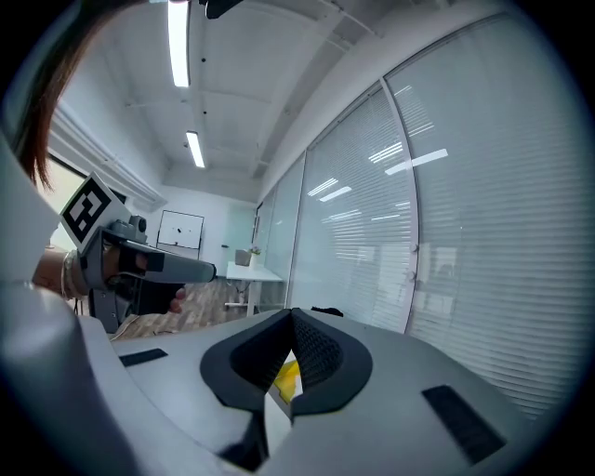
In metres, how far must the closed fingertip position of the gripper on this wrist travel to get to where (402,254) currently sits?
0.581

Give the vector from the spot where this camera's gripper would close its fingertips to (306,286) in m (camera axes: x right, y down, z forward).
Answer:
(0.082, 0.344, 0.989)

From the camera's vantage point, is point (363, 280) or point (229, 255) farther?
point (229, 255)

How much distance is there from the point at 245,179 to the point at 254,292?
3730mm

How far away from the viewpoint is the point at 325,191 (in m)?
1.079

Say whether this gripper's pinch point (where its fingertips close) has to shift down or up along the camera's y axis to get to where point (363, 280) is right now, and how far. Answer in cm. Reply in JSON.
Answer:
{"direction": "down", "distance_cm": 15.9}

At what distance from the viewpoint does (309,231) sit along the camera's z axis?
3.973ft

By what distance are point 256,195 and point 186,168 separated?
2310 mm

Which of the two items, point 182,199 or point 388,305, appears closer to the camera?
point 388,305

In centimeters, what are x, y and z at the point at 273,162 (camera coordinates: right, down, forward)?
(-56.6, -184.6, 316.0)

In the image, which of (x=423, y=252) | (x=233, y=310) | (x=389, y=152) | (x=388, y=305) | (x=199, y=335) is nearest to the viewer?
(x=199, y=335)

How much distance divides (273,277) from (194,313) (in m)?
1.423

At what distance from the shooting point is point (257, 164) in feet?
11.658

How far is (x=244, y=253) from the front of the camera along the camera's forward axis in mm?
2134

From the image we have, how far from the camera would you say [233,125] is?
2.277 meters

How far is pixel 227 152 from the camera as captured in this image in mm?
3100

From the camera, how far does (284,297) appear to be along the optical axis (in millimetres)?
1428

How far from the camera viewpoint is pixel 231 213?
383.4 cm

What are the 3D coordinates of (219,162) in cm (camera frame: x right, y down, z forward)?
(-222.9, -218.7, 347.5)

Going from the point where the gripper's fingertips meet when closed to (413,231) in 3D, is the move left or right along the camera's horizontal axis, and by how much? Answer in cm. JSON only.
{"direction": "right", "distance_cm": 46.6}

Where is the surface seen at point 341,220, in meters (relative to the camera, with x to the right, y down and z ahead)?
(0.284, -0.108, 0.865)

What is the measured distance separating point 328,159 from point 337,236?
2.331 feet

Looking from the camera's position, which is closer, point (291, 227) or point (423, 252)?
point (423, 252)

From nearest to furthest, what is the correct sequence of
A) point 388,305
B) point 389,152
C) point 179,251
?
point 388,305 → point 389,152 → point 179,251

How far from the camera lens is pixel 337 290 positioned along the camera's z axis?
0.786 metres

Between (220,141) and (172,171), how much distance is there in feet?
6.274

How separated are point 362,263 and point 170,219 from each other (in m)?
4.334
